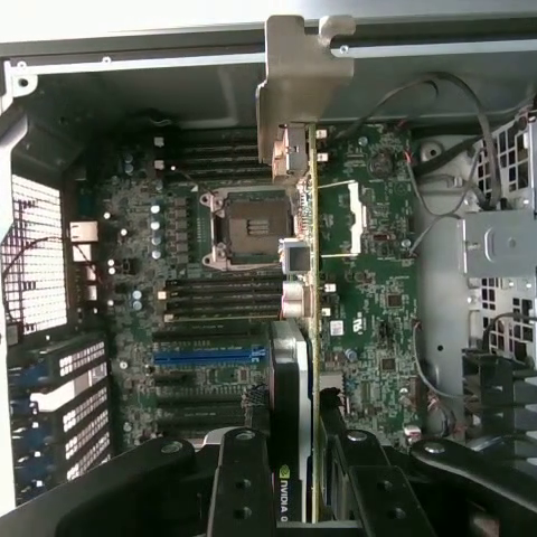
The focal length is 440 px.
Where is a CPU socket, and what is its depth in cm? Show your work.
Position in the image: (250, 218)
Opposite edges: (243, 186), (249, 269)
Span in the image = √((249 − 243)² + (269 − 186)²) = 83 px
Physical span ≈ 7.6 cm
Distance from the camera = focal length × physical span ÷ span in the image = 440 × 7.6 ÷ 83 = 40.3 cm
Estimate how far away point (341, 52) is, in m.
0.254
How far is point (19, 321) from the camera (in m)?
0.280
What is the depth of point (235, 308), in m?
0.402
